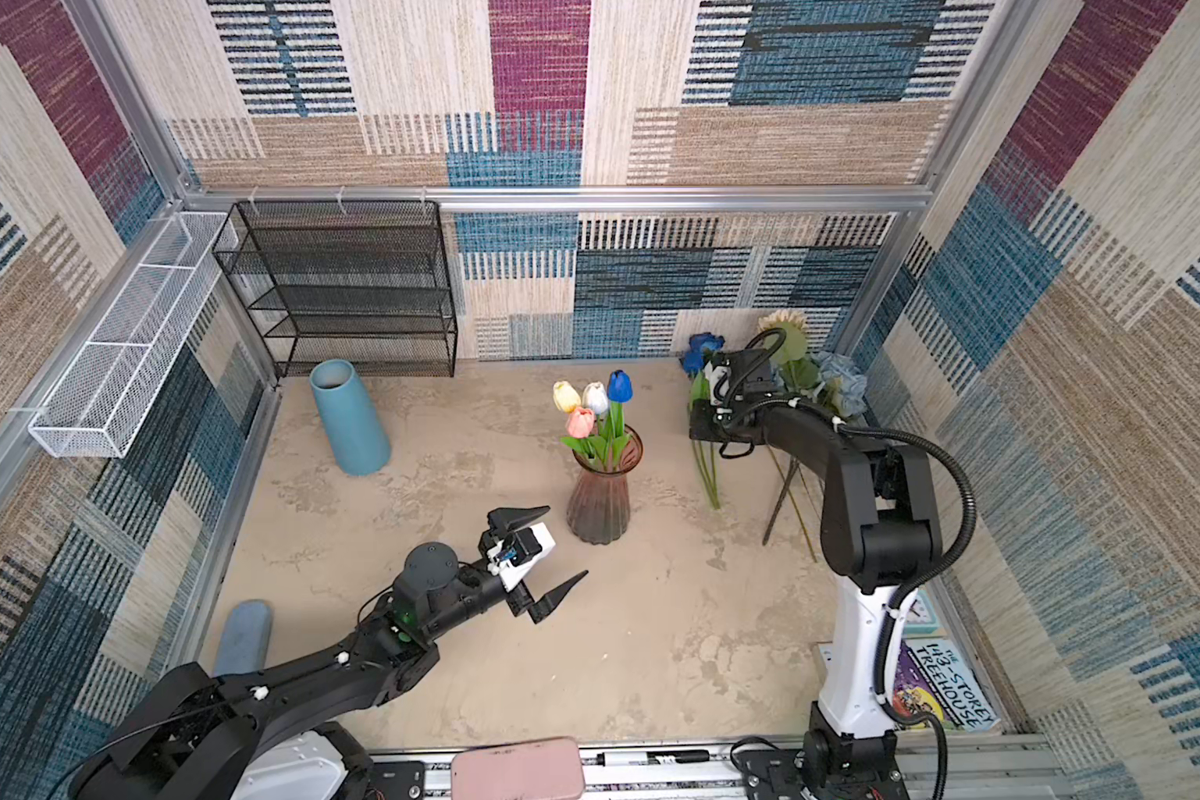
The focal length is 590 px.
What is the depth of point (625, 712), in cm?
81.3
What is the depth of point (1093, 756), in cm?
72.5
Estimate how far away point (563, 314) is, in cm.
120.3
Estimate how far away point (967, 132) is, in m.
0.893
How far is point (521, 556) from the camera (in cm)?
63.0
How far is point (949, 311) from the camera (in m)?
0.954
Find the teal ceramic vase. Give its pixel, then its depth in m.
(361, 446), 1.006 m
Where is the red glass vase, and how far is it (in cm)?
(598, 507), 102.0 cm
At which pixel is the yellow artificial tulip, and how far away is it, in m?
(562, 392), 0.769 m
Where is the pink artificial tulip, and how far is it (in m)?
(581, 422), 0.742 m
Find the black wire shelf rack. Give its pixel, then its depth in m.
(364, 286), 1.130 m
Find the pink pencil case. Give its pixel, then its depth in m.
(504, 779), 0.744 m
